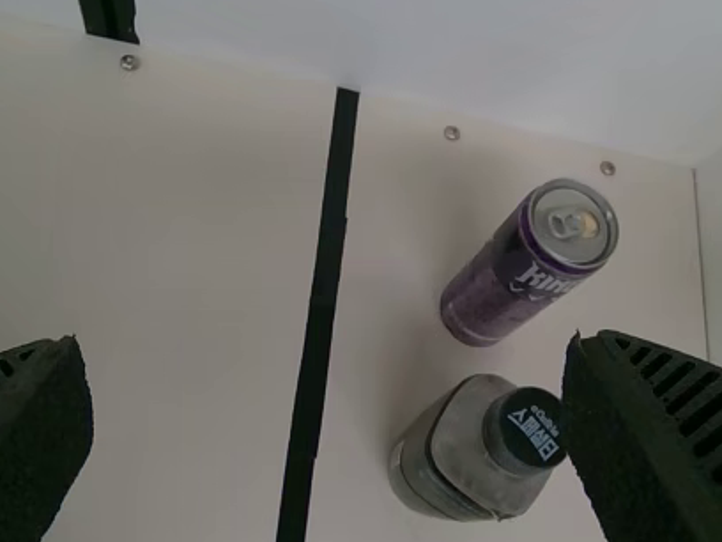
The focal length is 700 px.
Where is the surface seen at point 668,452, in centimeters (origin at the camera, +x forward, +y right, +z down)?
(8.1, 3.7, 2.2)

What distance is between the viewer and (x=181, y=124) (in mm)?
524

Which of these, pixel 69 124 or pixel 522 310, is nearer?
pixel 522 310

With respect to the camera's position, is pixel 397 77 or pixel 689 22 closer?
pixel 689 22

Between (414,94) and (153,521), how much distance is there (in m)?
0.371

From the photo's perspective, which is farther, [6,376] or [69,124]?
[69,124]

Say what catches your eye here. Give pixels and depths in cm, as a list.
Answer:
- bottle (464, 459): 33.9 cm

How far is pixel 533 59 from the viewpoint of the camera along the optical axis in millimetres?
519

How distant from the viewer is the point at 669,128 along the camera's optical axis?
57.1cm

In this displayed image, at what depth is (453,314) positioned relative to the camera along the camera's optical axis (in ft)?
1.600

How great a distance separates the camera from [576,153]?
0.593 metres

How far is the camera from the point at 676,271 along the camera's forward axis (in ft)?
1.868

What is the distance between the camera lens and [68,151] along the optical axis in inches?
19.60

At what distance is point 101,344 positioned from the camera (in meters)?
0.451

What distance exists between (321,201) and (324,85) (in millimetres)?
103

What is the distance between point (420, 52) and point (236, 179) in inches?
6.52

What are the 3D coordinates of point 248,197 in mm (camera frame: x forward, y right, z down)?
(513, -82, -53)

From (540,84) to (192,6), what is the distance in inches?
10.42
